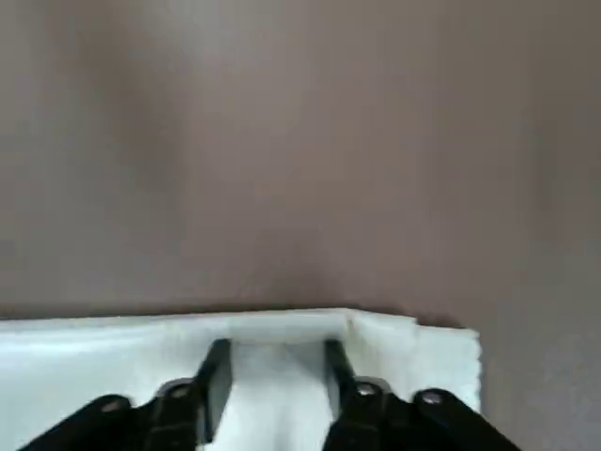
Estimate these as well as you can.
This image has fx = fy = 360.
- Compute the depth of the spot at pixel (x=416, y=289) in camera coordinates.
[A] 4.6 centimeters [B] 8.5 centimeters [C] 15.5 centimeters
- [C] 15.5 centimeters
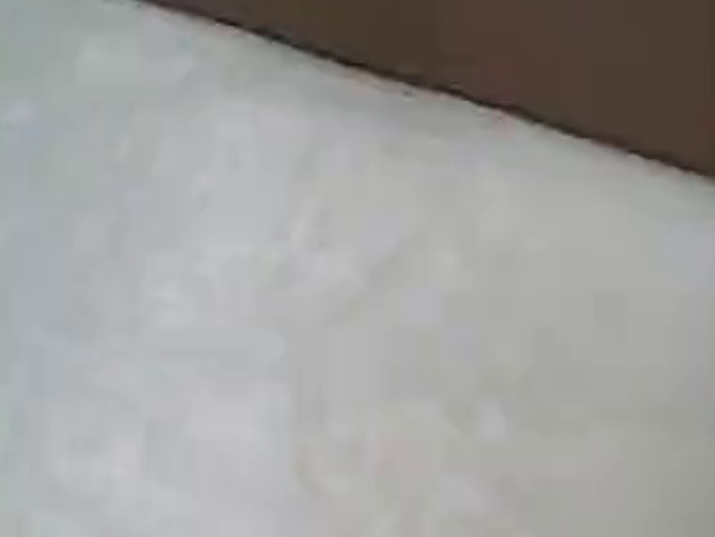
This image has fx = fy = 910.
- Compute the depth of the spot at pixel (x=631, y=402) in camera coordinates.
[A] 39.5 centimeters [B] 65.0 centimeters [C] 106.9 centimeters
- [A] 39.5 centimeters
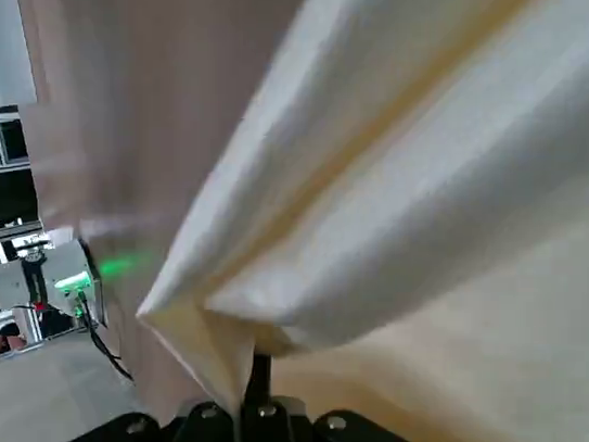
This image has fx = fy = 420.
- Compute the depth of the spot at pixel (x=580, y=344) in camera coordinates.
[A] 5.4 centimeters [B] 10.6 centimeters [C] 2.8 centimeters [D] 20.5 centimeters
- [D] 20.5 centimeters
